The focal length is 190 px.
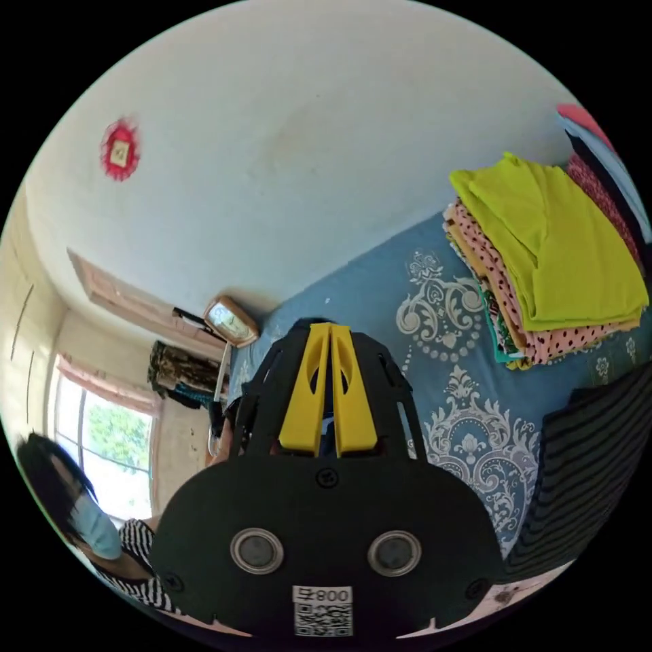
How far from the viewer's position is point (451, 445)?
0.297 meters

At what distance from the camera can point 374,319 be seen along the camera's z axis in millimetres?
571

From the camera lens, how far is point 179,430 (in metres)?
2.353

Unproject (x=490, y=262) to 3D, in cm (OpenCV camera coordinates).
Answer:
(23.3, -9.8, 19.8)

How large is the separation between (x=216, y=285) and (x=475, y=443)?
1250mm

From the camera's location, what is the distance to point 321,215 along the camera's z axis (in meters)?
0.597

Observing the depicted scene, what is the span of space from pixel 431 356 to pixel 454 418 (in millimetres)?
152

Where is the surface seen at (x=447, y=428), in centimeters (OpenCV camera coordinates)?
(25.3, 20.0, 31.7)

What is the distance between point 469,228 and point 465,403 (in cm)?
33.1

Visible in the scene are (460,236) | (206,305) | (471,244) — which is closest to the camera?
(471,244)

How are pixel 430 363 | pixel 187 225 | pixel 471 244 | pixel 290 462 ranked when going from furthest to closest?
pixel 187 225 > pixel 430 363 > pixel 471 244 > pixel 290 462

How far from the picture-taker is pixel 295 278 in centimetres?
89.5

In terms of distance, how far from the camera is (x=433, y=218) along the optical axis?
0.521 m

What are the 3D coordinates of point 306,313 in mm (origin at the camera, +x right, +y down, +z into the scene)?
(-87, -81, 851)

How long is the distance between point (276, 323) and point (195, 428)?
3010 mm

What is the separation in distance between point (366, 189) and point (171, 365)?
267.9cm

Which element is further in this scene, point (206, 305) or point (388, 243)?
point (206, 305)

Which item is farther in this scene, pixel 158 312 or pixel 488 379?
pixel 158 312

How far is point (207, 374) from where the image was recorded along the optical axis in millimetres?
2182

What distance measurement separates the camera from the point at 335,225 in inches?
24.74

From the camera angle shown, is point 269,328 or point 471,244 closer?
point 471,244

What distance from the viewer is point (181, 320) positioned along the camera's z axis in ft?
5.105

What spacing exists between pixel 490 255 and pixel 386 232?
49.6 centimetres
